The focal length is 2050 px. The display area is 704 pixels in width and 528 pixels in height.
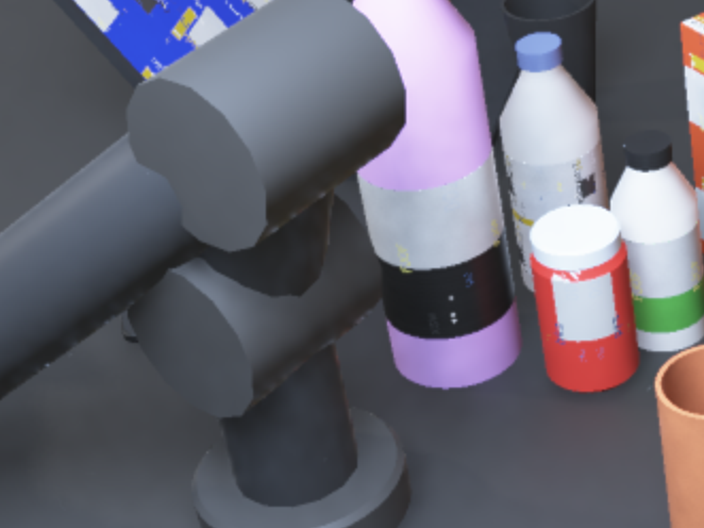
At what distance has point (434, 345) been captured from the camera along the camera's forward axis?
134.1 centimetres

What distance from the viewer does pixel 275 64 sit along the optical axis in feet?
3.436

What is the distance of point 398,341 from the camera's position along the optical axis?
1361mm

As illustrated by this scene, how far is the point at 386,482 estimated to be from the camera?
48.54 inches
